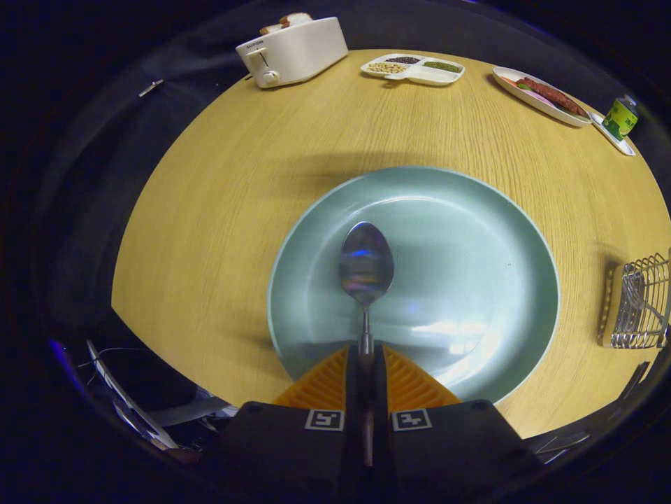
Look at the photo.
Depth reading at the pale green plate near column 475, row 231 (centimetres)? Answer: 15.2 centimetres
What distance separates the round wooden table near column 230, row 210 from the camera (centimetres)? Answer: 23.2 centimetres
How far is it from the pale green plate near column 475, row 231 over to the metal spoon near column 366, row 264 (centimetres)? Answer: 9.0 centimetres
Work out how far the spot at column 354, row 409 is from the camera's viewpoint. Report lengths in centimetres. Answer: 7.1 centimetres
